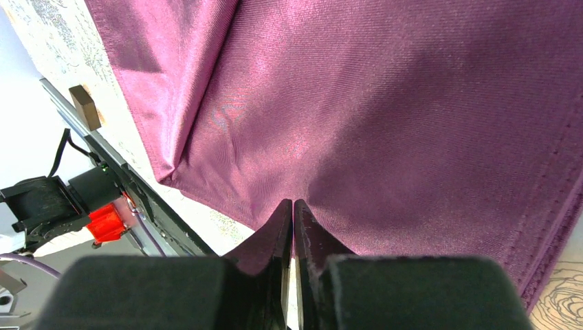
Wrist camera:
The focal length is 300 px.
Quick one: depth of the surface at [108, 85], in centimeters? 29.1
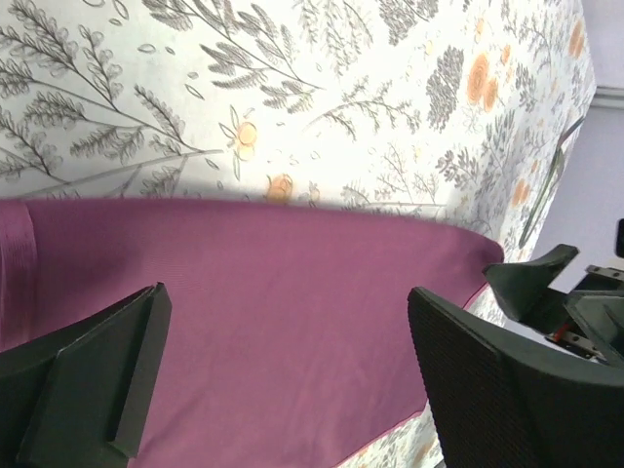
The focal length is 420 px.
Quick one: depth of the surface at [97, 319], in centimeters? 10.4
